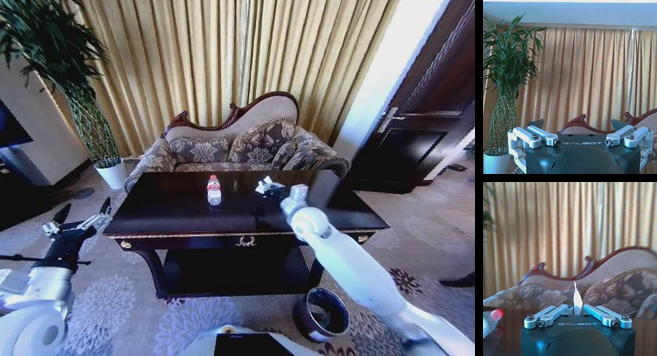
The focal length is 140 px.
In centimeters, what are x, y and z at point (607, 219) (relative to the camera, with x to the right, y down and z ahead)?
(54.1, -72.2, 208.0)

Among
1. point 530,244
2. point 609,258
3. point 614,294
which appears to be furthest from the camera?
point 530,244

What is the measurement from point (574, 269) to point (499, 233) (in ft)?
4.644

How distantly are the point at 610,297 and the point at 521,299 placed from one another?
92.1 cm

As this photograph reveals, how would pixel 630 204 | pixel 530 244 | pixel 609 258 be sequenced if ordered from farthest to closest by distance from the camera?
pixel 530 244, pixel 630 204, pixel 609 258

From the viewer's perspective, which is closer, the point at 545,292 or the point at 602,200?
the point at 545,292

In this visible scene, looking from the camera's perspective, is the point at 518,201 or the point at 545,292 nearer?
the point at 545,292

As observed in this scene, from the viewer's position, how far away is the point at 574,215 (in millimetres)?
2147

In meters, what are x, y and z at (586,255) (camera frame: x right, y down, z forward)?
(0.252, -0.209, 2.141)

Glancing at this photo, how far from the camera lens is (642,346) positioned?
34.5cm

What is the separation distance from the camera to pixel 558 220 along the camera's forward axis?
7.200 feet

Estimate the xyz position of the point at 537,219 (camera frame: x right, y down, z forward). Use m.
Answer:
(-0.513, -0.793, 2.256)

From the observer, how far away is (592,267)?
1684 mm

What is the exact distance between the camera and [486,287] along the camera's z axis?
8.390 feet

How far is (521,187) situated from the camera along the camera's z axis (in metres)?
2.228

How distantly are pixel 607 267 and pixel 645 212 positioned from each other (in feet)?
3.580

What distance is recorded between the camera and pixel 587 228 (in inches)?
83.27

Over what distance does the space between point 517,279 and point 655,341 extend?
2380 mm

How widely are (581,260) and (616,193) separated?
1.079 m

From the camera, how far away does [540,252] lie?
2.327 metres

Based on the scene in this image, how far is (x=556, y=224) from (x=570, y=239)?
0.310 meters

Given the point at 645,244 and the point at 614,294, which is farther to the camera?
the point at 645,244

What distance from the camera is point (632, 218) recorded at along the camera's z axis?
2.046 m
